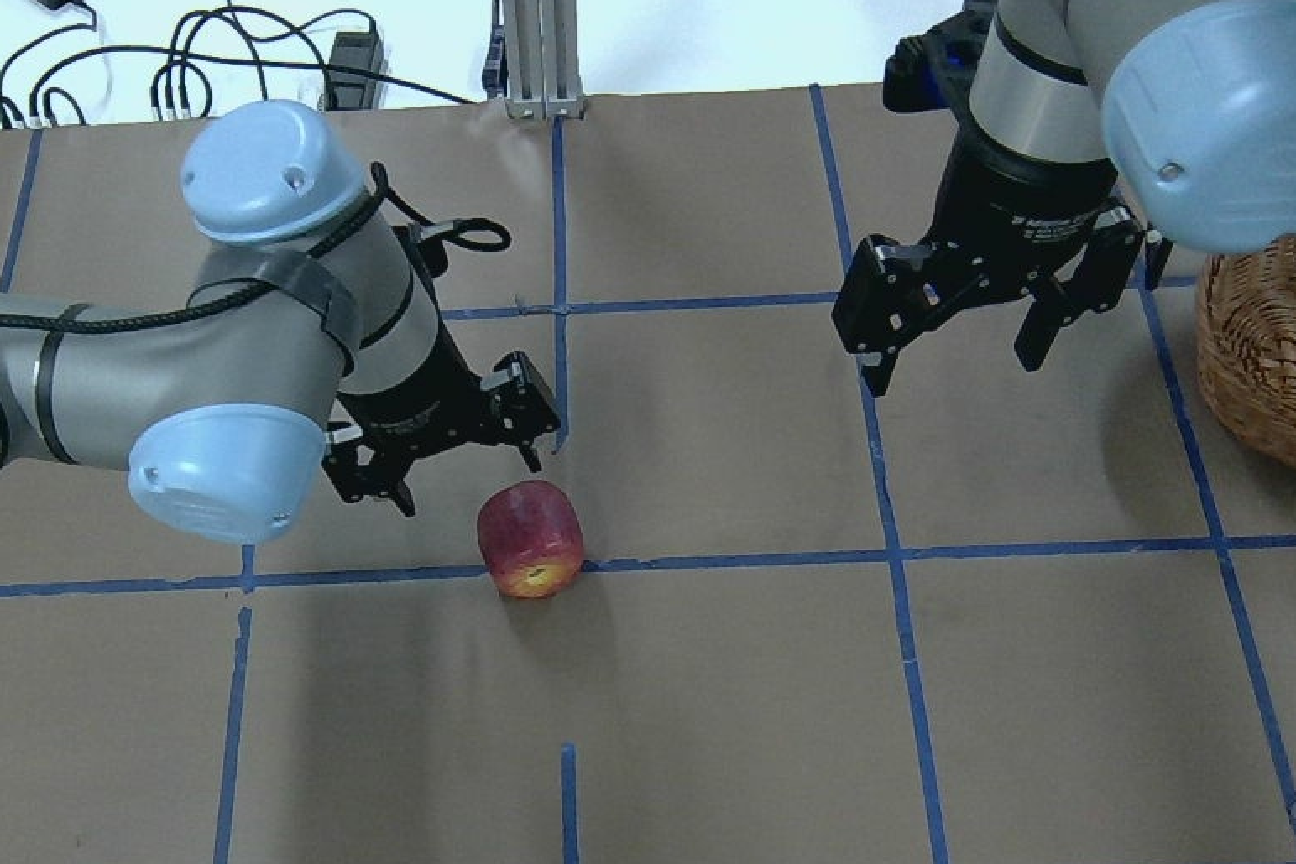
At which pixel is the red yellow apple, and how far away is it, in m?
(529, 532), 0.827 m
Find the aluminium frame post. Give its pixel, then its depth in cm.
(541, 20), 97.3 cm
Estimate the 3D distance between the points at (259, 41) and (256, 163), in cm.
81.5
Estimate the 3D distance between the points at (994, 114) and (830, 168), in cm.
55.0
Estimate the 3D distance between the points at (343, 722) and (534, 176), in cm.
52.5
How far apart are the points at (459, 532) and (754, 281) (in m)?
0.337
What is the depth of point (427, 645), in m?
0.863
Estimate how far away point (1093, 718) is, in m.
0.815
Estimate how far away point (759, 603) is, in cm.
86.4
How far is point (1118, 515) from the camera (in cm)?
87.3
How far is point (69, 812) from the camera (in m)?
0.829
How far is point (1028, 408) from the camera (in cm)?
91.7
